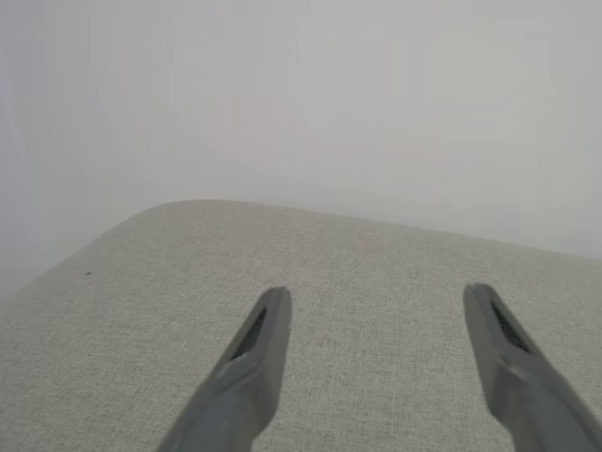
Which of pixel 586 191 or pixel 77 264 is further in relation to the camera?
pixel 586 191

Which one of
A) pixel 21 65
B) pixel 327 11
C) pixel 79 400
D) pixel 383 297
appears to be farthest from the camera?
pixel 21 65

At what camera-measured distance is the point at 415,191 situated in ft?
2.064

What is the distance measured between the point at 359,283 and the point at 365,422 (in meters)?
0.137

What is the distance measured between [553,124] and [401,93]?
0.212 meters

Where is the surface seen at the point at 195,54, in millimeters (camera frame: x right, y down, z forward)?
(-140, -232, 623)

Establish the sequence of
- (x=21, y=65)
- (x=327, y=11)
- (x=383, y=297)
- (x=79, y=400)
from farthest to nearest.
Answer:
1. (x=21, y=65)
2. (x=327, y=11)
3. (x=383, y=297)
4. (x=79, y=400)

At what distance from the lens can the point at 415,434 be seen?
9.15 inches

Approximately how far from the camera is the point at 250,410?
8.2 cm

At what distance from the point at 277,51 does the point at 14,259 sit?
1.938ft

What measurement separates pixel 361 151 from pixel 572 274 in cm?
33.6

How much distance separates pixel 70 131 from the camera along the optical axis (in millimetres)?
725

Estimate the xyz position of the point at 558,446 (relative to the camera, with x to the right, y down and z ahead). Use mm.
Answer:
(37, 32, 57)

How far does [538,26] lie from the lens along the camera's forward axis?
1.611ft

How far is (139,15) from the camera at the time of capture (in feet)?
2.018

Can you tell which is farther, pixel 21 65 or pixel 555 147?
pixel 21 65

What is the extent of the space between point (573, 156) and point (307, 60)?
0.389 metres

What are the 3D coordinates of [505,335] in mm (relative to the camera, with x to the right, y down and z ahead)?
(40, 22, 80)

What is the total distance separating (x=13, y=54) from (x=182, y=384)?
0.634 m

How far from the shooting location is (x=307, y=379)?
0.884ft

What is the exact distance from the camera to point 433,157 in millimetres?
602

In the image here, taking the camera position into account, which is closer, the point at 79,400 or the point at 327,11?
the point at 79,400

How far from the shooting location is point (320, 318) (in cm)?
32.1
